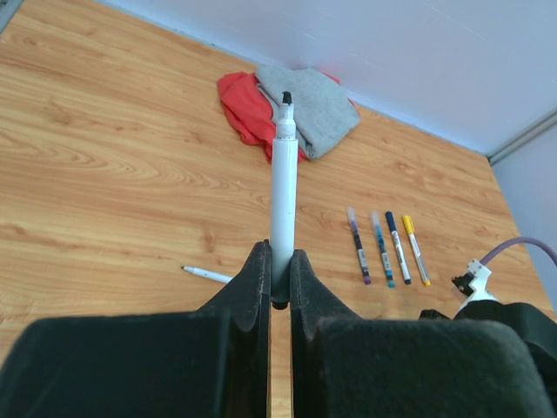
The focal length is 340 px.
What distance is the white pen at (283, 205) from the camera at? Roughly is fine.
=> approximately 124mm
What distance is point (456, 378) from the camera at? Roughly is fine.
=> approximately 31mm
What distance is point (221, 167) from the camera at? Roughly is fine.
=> approximately 533mm
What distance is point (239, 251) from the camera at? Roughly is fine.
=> approximately 476mm
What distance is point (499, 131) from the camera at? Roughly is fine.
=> approximately 930mm
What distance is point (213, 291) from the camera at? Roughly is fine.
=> approximately 430mm
